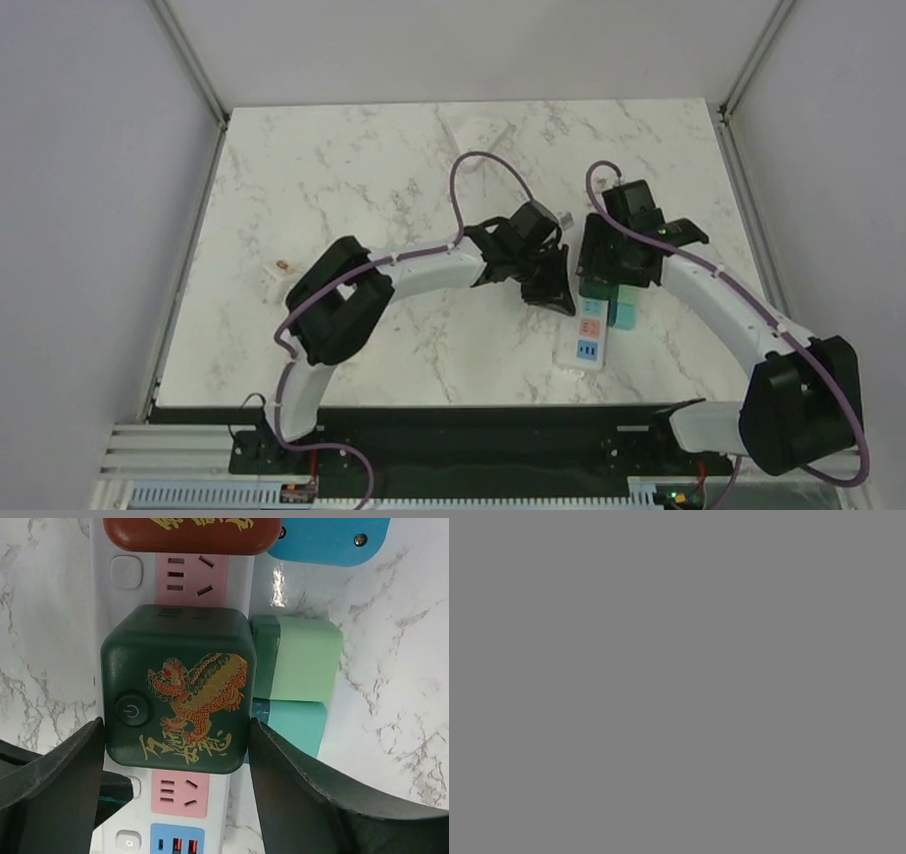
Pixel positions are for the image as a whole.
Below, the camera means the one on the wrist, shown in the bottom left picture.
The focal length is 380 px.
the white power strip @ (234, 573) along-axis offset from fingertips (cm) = 6.4
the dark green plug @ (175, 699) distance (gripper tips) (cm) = 1.7
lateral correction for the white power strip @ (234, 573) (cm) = 2.6 right
